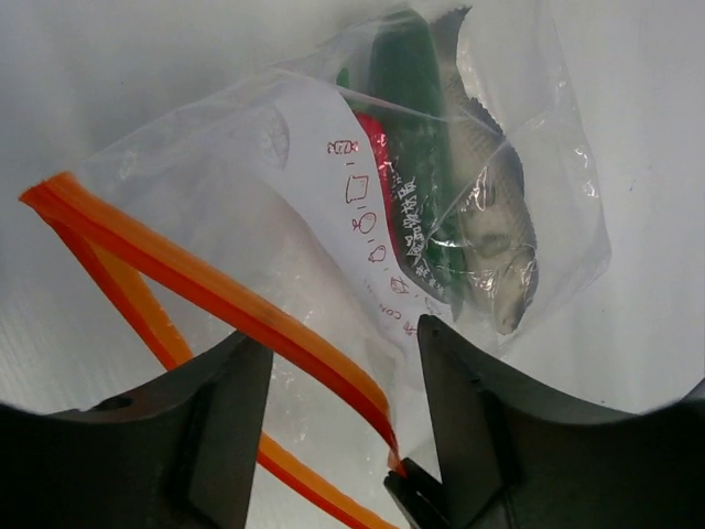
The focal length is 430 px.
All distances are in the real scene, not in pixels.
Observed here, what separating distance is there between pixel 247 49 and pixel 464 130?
0.463 feet

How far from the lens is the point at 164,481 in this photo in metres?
0.063

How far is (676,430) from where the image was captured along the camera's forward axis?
37 mm

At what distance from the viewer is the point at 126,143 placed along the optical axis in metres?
0.183

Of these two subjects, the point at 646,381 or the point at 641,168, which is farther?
the point at 646,381

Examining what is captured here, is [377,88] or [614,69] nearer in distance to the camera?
[377,88]

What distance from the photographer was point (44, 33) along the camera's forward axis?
0.539 feet

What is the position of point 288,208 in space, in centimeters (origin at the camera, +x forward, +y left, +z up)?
(21.9, 3.4, 3.0)

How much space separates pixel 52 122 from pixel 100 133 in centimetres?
1.7

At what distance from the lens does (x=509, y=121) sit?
12.21 inches

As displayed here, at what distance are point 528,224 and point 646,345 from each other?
27.8 cm

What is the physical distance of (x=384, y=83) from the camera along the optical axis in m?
0.237

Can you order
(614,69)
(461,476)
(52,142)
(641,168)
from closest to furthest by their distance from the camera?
(461,476) → (52,142) → (614,69) → (641,168)

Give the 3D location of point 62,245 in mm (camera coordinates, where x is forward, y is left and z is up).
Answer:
(175, 120, 10)

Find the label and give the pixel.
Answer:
(353, 220)

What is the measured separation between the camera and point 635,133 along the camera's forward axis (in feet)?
1.341

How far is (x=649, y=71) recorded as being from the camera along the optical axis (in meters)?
0.409

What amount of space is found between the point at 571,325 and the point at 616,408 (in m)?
0.149
